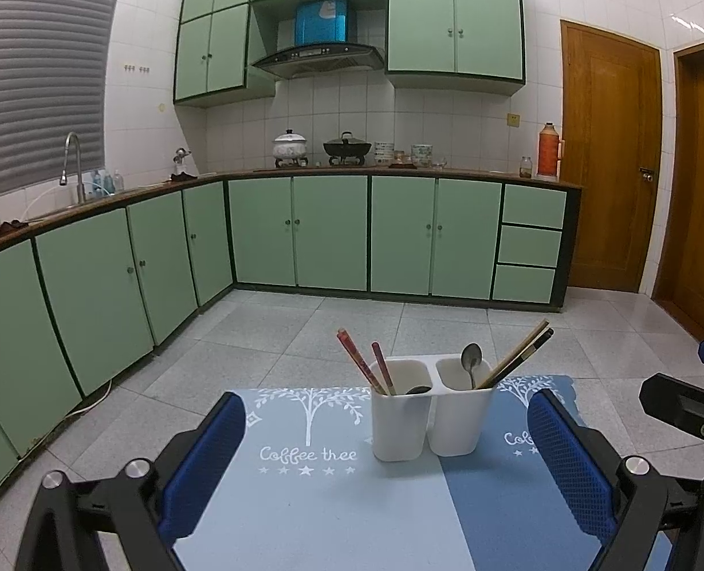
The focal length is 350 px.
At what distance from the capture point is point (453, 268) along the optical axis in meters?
1.97

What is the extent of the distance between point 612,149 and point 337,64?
6.672ft

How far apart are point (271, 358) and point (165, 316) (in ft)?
2.04

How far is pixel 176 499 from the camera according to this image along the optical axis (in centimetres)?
6.9

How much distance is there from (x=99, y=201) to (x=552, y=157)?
235.6 cm

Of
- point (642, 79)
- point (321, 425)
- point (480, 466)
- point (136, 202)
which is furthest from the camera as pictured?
point (642, 79)

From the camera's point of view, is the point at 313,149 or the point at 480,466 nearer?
the point at 480,466

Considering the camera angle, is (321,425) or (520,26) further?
(520,26)

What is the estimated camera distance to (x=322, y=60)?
1863 mm

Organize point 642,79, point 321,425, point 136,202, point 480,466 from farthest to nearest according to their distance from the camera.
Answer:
point 642,79, point 136,202, point 321,425, point 480,466

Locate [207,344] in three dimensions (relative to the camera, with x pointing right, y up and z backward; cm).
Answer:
(-75.2, -29.8, -169.8)

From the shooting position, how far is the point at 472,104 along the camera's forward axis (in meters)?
2.07

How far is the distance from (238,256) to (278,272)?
0.31m

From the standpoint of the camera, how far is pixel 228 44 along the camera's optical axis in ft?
6.09

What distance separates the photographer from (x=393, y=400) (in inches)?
14.63

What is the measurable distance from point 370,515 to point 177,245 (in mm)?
1750

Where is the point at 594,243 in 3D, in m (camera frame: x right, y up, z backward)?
(1.805, 0.329, -2.170)

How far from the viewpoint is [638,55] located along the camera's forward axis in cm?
151.9

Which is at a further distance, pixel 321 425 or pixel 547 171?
pixel 547 171

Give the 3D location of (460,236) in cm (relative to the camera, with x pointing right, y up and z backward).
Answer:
(60.5, 27.7, -188.9)

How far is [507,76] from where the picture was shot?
1.57 m

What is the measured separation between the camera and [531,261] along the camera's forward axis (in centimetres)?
182.8

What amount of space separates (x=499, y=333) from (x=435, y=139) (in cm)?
136.7
